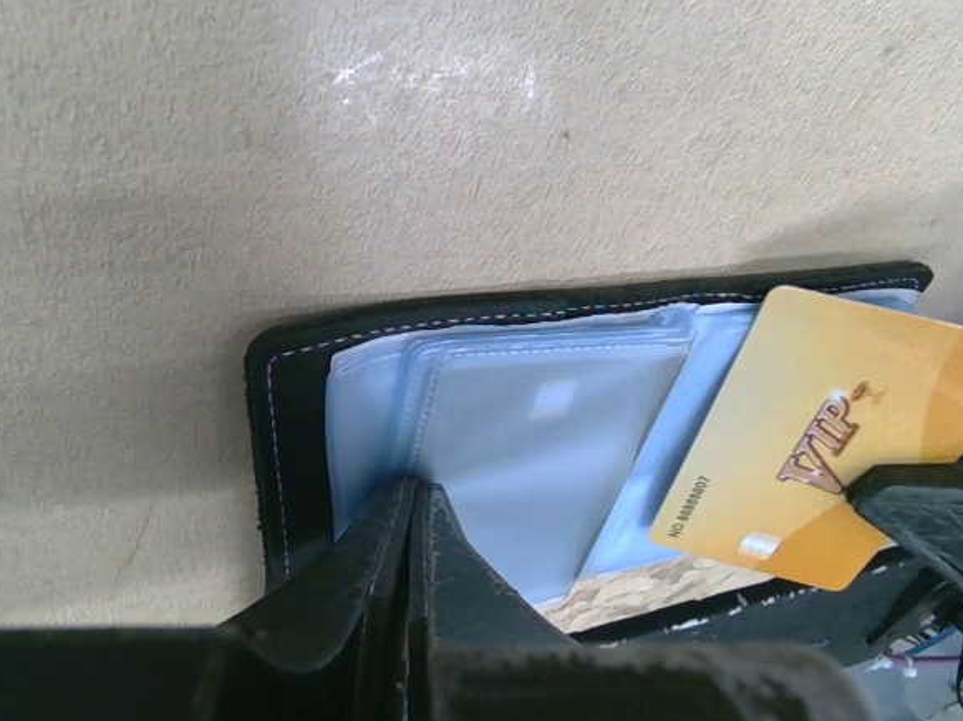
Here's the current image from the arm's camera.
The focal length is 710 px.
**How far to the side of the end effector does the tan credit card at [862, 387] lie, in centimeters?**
I'd say 10 cm right.

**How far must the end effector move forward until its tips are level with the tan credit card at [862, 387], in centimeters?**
I'd say 2 cm.

